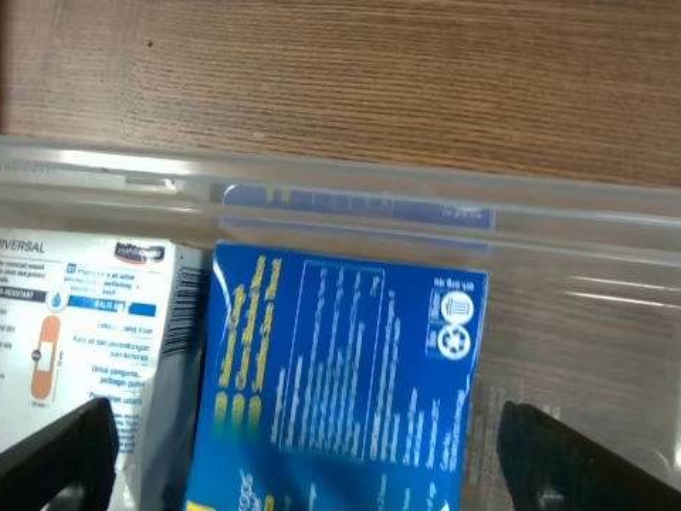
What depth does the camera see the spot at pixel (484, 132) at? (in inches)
6.6 in
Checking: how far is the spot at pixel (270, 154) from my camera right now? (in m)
0.175 m
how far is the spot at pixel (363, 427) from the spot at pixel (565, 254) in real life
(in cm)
9.1 cm
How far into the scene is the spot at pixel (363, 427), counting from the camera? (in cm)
12.6 cm
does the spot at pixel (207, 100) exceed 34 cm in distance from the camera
nope
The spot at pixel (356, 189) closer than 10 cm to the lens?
nope
